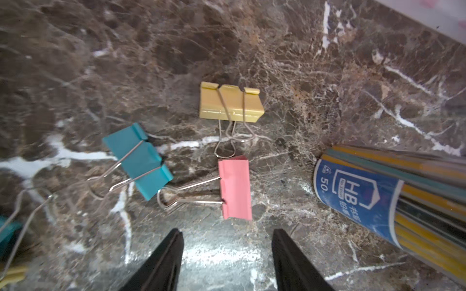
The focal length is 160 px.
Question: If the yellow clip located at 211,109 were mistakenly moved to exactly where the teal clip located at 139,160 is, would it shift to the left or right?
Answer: left

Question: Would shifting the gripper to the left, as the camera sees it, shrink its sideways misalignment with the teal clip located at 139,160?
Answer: yes

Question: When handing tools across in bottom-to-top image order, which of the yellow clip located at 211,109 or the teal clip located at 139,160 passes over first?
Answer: the teal clip

